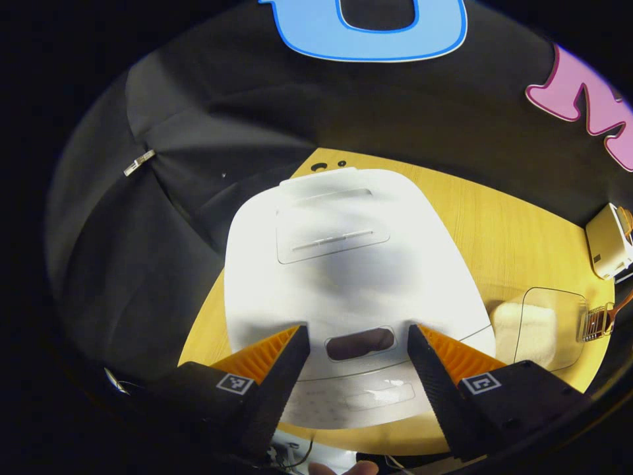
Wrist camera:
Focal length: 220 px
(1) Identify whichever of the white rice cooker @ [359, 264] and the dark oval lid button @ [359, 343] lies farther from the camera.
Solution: white rice cooker
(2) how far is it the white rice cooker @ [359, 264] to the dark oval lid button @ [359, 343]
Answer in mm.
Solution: 80
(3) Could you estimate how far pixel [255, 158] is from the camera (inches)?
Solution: 24.0
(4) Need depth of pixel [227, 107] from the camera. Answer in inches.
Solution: 16.7
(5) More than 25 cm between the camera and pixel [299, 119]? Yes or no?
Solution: yes
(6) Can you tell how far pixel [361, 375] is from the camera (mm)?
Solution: 129
